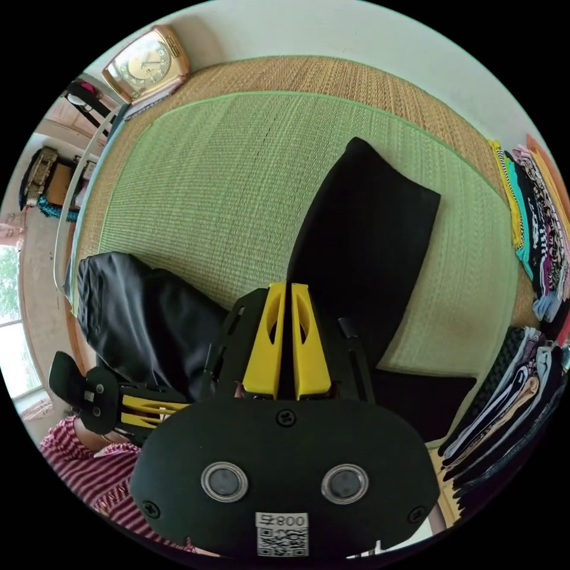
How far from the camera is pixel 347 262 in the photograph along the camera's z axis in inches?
8.45

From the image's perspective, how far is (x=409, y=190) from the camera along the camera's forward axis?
0.19 meters

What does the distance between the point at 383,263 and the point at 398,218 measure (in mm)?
75

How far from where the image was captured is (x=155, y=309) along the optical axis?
22.6cm

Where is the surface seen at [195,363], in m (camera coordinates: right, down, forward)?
(-0.154, 0.123, 0.235)

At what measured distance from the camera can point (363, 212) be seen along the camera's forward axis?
20.5 cm

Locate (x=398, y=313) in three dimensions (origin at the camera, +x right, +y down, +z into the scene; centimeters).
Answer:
(16.3, 3.7, 21.6)

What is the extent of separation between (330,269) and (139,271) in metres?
0.31

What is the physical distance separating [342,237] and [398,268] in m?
0.09

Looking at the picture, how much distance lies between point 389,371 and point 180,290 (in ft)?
1.16

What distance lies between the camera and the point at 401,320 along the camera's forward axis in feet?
0.71

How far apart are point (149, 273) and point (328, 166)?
32.5 centimetres

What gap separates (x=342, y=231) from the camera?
0.21 m

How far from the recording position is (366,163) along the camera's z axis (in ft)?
0.64

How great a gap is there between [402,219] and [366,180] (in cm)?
7.8

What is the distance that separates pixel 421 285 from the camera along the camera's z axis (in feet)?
0.66

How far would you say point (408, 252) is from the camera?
205 mm

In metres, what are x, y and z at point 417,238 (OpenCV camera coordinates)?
(0.195, -0.076, 0.201)
